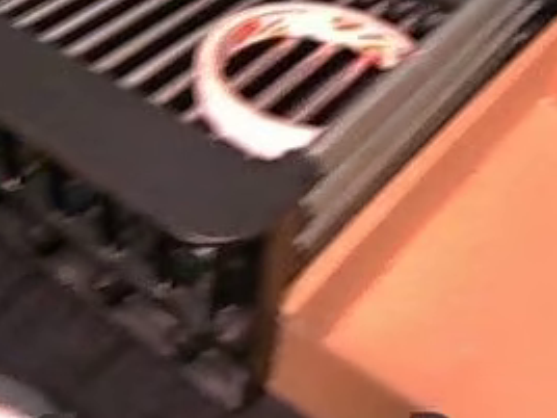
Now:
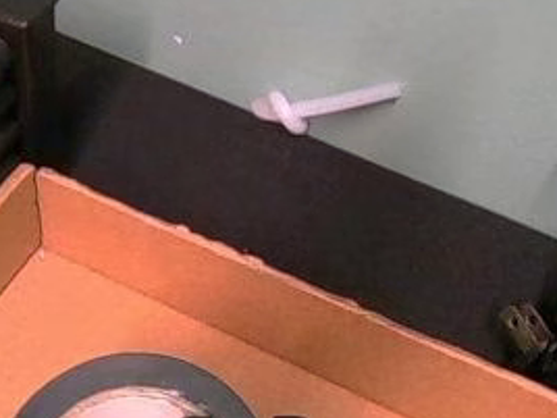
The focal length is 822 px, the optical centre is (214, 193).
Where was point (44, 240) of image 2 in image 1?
[551, 89]
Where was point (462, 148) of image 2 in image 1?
out of view
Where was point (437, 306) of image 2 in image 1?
out of view
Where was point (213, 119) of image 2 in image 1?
out of view
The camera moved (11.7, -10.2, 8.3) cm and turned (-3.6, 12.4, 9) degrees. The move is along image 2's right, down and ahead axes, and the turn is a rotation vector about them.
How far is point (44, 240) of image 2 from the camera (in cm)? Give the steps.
Same point in image 1: (551, 89)
Lens distortion: small
With the camera's turn undone = (551, 89) rotated by (3.6, -12.4, -9) degrees = (338, 8)
Parallax in x = 338 − 44 = 294 px
Pixels from centre = 338 − 214 = 124 px
Depth = (focal length × move right − pixels from centre × move ahead) / parallax = (822 × 11.7 − 124 × 8.3) / 294 = (9617.4 − 1029.2) / 294 = 8588.2 / 294 = 29.2 cm
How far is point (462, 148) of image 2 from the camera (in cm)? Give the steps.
Same point in image 1: out of view, so can't triangulate
Depth by eye ≈ 32.4 cm
